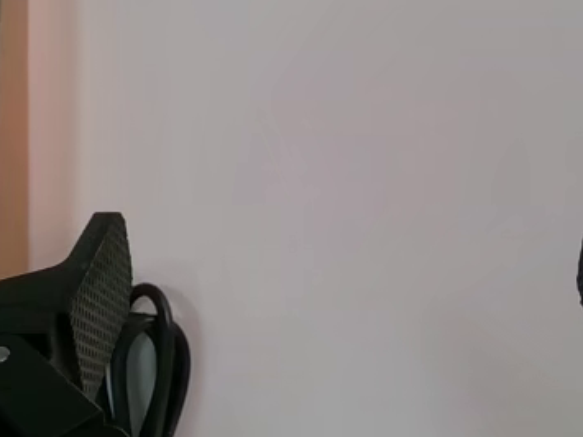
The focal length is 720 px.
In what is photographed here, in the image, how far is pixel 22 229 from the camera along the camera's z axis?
0.35 metres

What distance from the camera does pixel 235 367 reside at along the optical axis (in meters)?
0.34

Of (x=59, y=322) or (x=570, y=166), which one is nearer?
(x=59, y=322)

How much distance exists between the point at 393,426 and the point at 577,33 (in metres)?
0.21

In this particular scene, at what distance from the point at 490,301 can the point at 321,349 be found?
0.271 feet

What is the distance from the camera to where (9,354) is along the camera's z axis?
10.7 centimetres

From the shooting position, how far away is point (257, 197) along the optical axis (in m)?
0.35

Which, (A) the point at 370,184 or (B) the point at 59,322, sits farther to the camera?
(A) the point at 370,184

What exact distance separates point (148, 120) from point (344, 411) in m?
0.17

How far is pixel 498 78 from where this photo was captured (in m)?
0.34

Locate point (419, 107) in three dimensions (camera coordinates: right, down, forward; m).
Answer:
(0.063, -0.055, 0.349)

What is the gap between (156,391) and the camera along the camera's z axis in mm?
334

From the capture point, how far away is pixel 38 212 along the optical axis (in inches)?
14.45

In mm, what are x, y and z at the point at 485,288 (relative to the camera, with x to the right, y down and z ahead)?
(92, 33, 336)

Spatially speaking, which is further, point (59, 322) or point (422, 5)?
point (422, 5)

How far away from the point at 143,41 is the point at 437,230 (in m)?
0.18

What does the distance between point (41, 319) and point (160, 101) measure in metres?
0.26

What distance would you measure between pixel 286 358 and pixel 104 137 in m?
0.14

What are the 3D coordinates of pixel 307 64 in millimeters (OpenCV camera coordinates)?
(8, -78, 358)

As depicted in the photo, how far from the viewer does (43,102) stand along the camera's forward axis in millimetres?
375

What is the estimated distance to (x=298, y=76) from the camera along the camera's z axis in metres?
0.36
